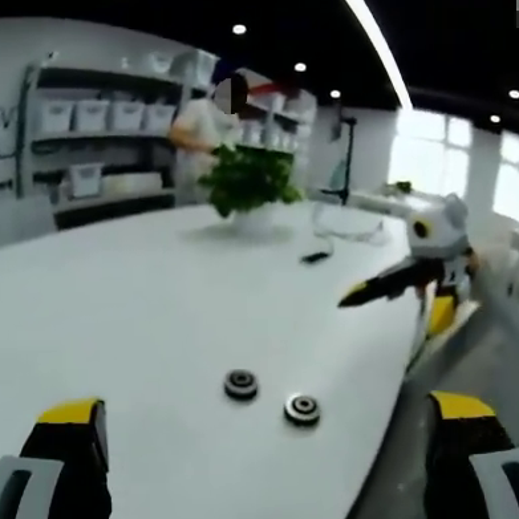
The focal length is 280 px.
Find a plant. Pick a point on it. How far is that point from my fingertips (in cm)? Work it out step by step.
Where the fingertips would meet: pixel (269, 401), depth ≈ 11.6 cm
Plant: pixel (248, 177), depth ≈ 86.3 cm
Forward = object depth - fingertip depth = 86.3 - 11.6 = 74.7 cm
Right of the fingertips ≈ -4.3 cm
Down from the fingertips ≈ -35.0 cm
Total distance = √(forward² + right² + down²) = √(74.7² + (-4.3)² + (-35.0)²) = 82.6 cm
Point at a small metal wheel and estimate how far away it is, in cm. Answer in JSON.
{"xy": [301, 412], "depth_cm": 28.6}
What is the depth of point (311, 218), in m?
1.43
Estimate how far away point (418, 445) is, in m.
0.25
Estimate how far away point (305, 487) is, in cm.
21.0
